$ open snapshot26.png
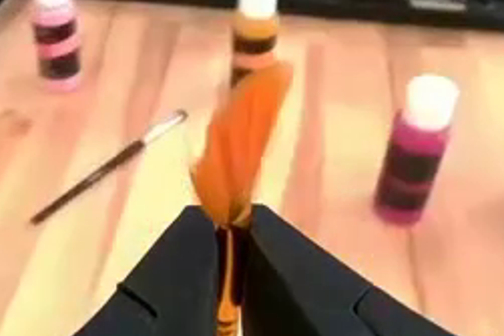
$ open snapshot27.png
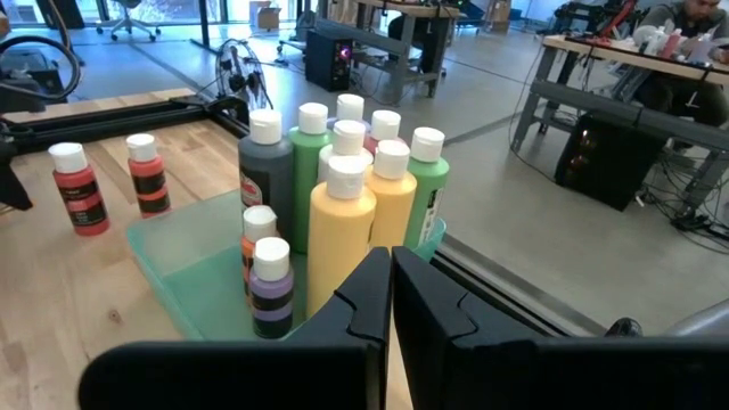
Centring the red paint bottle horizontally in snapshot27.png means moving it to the right.
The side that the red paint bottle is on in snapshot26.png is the right.
